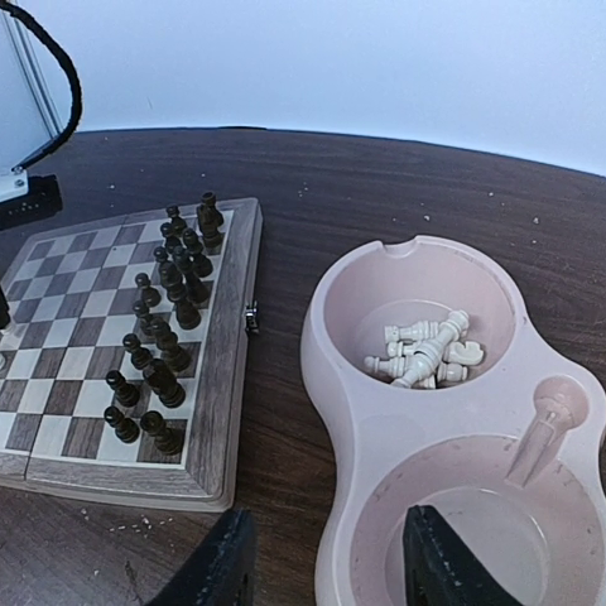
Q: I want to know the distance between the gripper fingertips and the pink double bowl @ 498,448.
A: approx 14.0 cm
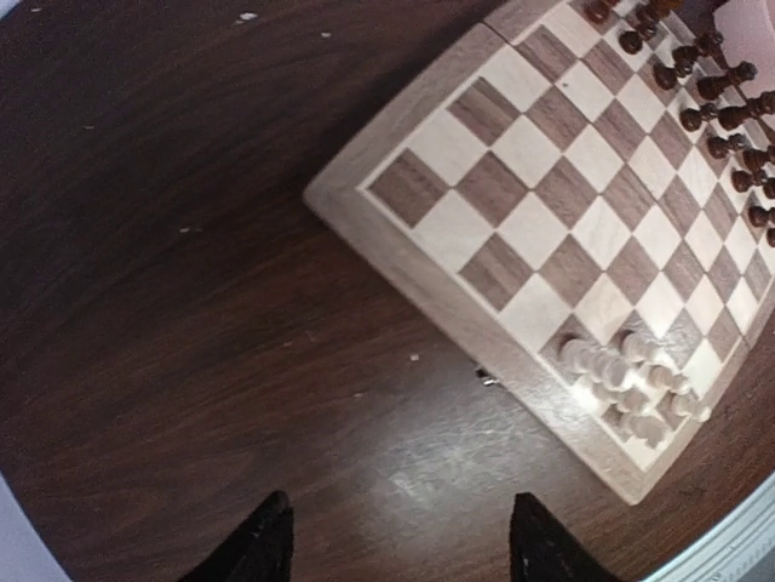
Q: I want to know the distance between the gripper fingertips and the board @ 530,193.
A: approx 16.8 cm
